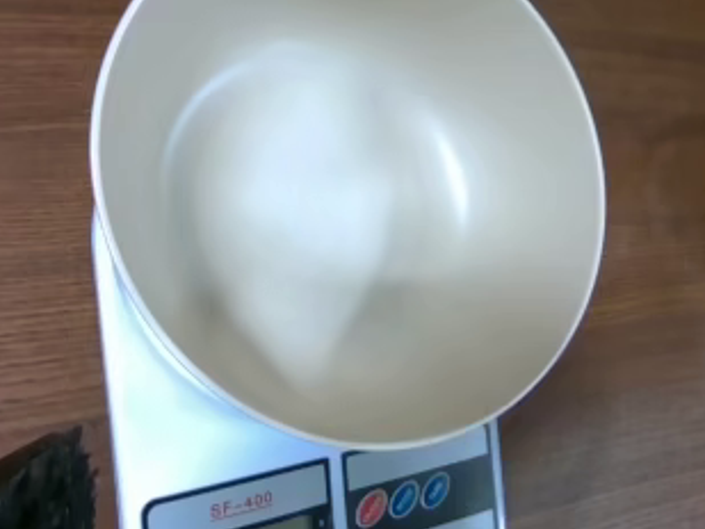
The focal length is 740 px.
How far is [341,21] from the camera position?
276mm

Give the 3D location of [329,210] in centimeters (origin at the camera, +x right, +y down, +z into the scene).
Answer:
(-0.8, -2.1, 28.1)

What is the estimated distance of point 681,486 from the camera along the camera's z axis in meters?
0.385

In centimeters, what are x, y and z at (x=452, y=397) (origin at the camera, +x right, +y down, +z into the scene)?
(3.3, 4.3, 24.0)

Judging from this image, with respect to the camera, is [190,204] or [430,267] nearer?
[190,204]

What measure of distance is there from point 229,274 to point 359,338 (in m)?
0.053

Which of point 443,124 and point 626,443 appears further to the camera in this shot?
point 626,443

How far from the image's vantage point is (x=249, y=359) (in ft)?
0.838

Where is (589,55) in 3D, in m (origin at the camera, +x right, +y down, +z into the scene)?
(0.133, -0.117, 0.396)

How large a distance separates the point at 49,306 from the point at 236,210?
3.03 inches

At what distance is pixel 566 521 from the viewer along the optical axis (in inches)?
13.95

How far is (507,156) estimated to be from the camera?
0.283 m

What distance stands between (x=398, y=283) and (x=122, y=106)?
125 mm

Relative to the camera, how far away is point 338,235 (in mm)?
282

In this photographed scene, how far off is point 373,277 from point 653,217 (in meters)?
0.200

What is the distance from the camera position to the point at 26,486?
0.086 meters

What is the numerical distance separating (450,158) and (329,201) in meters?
0.054

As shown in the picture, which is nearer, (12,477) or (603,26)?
(12,477)

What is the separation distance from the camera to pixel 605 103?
0.396 metres

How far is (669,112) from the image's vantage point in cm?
41.5

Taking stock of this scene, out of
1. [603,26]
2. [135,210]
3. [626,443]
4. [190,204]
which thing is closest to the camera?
[135,210]

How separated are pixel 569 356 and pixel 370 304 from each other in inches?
5.32

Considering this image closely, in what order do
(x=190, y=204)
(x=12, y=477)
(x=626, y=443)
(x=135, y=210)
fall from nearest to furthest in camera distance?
(x=12, y=477)
(x=135, y=210)
(x=190, y=204)
(x=626, y=443)
